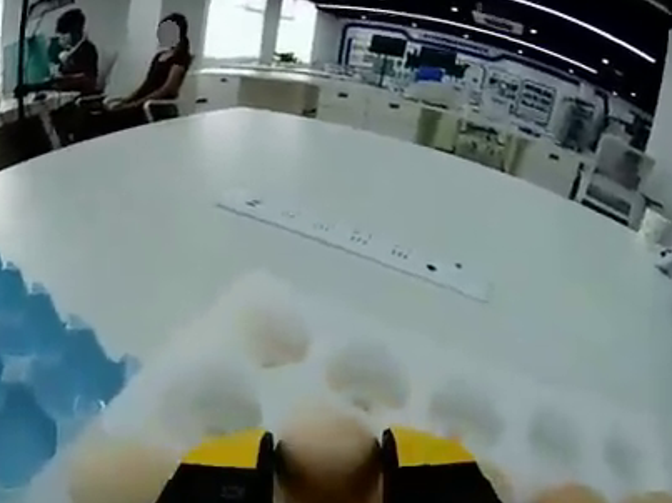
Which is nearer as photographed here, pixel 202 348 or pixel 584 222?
pixel 202 348

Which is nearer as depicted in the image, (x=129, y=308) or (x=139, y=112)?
(x=129, y=308)

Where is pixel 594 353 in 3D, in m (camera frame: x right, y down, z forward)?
(0.237, 0.090, 0.248)

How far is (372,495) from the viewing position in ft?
0.326

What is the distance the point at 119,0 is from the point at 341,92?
12.827 feet

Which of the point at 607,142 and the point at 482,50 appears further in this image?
the point at 482,50

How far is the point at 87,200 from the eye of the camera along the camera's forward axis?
0.345m

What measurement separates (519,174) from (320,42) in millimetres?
5519

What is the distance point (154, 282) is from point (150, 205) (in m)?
0.151

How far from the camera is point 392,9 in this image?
5568 millimetres

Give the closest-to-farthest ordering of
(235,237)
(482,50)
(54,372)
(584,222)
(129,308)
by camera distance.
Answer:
(54,372)
(129,308)
(235,237)
(584,222)
(482,50)

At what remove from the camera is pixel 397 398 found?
0.152 m

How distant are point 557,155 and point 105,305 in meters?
2.648

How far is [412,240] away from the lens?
0.373 m

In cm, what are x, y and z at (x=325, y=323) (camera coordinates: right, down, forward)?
(-0.5, 4.0, 19.0)

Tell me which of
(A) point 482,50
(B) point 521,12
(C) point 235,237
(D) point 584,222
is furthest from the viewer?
(A) point 482,50

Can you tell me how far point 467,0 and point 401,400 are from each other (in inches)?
267.14

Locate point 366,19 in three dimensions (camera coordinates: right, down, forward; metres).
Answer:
(0.611, -4.580, 5.806)

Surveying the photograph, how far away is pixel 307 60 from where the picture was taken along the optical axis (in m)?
6.365

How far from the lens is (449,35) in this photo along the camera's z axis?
560.3 centimetres

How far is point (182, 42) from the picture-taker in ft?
6.330

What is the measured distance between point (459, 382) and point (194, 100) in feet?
12.120

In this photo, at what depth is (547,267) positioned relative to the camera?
38.4 centimetres
